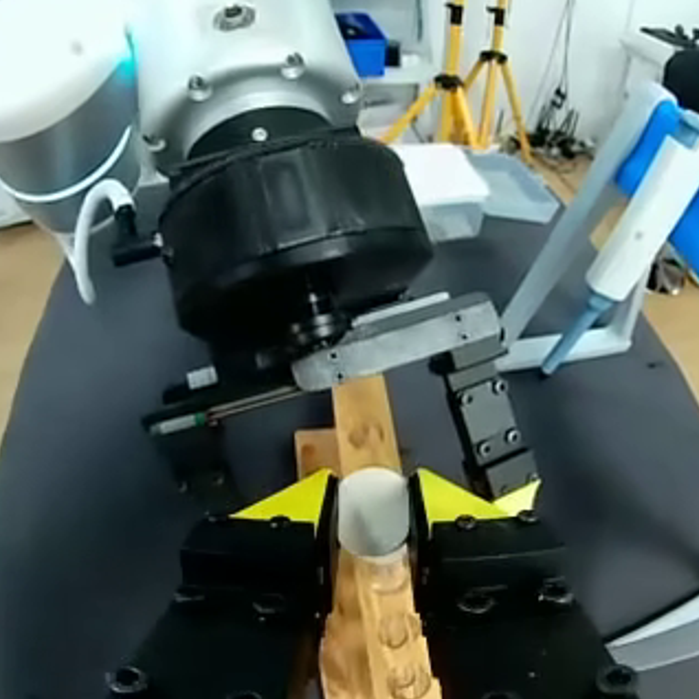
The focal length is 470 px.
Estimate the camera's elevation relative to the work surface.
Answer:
13.3 in
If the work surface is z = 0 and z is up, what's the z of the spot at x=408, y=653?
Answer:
3.4 in
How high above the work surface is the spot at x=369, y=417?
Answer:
3.3 in
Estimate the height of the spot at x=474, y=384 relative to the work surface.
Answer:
7.8 in
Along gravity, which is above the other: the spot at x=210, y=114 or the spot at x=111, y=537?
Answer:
The spot at x=210, y=114
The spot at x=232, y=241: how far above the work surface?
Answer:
11.1 in
